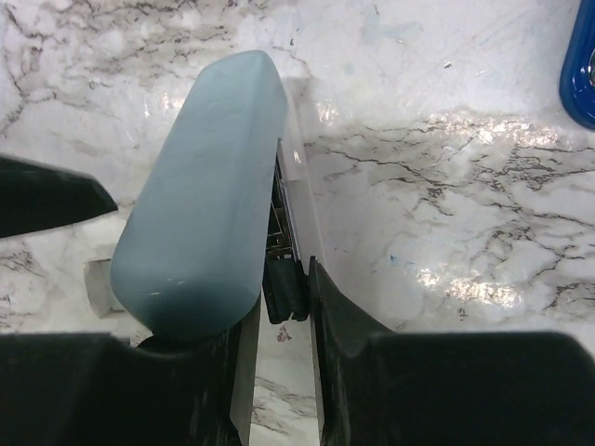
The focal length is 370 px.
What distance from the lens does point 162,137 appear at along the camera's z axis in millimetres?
175

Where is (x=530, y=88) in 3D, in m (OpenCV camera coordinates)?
(0.086, -0.051, 0.135)

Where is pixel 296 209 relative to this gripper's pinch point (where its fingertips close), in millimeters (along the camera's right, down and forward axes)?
(4, -26, 10)

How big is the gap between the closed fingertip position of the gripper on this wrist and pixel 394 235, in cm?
4.9

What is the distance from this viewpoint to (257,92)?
116 mm

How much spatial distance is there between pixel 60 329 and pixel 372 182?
0.196 metres

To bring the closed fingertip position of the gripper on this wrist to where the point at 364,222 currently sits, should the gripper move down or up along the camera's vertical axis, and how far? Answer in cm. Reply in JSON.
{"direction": "up", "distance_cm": 2.1}

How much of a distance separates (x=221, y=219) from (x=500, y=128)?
4.59 inches

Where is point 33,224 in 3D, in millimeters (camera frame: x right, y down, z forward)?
(-61, 0, 82)

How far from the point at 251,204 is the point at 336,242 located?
77 mm

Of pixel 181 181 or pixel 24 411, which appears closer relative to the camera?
pixel 24 411

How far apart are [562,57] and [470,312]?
10.4 centimetres

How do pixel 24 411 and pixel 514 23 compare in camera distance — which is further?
pixel 514 23

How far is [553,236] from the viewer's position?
0.141 m

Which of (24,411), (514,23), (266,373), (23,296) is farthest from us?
(23,296)

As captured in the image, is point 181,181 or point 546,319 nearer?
point 181,181

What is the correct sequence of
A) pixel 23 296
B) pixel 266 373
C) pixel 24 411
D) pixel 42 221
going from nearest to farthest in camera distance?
pixel 24 411 → pixel 42 221 → pixel 266 373 → pixel 23 296

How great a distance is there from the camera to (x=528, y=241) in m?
0.144

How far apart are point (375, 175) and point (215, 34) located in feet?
0.309

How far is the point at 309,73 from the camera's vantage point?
0.505ft

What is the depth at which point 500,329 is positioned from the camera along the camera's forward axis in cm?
15.2

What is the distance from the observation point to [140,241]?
0.083m

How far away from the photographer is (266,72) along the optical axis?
124 millimetres

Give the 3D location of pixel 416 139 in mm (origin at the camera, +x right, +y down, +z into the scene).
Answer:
(47, -35, 148)

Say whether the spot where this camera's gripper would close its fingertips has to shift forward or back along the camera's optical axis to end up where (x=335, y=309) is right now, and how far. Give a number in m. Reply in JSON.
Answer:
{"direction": "back", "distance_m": 0.053}

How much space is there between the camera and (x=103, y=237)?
19.3cm
